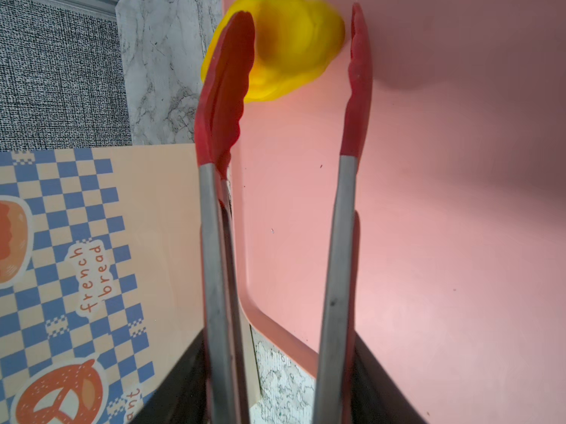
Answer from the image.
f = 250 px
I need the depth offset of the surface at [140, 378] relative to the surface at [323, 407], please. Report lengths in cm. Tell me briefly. Roughly 14.5 centimetres.
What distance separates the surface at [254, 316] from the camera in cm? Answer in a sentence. That's 26.8 centimetres.
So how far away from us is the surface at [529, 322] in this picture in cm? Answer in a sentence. I'd say 11.4 centimetres.
